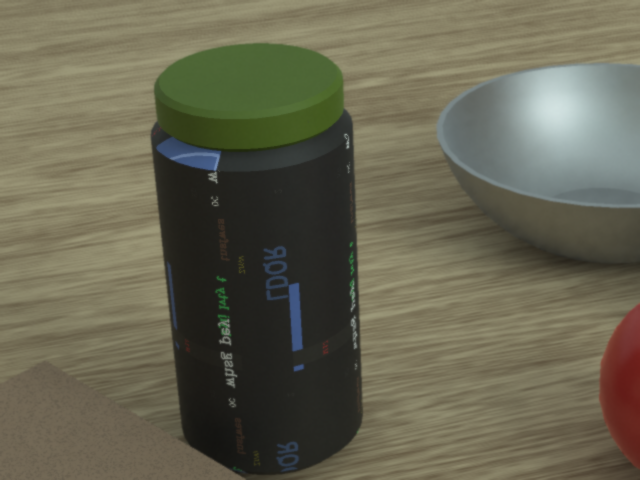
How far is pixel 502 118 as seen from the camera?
760 mm

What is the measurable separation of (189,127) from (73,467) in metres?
0.137

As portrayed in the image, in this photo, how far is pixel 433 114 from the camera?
0.854 metres

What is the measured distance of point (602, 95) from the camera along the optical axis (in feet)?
2.533

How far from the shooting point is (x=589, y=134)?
77.1 cm

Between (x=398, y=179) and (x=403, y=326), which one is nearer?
(x=403, y=326)

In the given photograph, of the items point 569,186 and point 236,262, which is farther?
point 569,186

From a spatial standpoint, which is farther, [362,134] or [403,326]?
[362,134]

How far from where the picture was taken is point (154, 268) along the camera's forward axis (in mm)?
707

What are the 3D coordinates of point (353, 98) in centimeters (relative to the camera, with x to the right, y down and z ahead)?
(2.0, -8.5, 88.0)

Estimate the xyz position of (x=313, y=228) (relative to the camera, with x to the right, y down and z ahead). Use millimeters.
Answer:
(-2, -4, 511)

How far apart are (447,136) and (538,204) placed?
87 mm

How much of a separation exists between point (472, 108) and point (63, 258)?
8.66 inches

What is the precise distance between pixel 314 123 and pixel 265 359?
9.1cm

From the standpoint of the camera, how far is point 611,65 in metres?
0.769

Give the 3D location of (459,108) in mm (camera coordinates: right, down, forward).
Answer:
(70, -66, 737)

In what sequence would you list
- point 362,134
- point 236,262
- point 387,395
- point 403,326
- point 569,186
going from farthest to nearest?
point 362,134 > point 569,186 > point 403,326 > point 387,395 > point 236,262

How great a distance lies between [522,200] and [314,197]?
0.550 feet

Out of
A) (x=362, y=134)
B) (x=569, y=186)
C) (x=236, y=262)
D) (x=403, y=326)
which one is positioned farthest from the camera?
(x=362, y=134)

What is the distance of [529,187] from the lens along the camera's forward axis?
0.751m

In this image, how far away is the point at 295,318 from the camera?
0.523 meters

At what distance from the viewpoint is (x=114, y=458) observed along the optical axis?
1.773ft

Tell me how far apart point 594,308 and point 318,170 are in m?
0.207
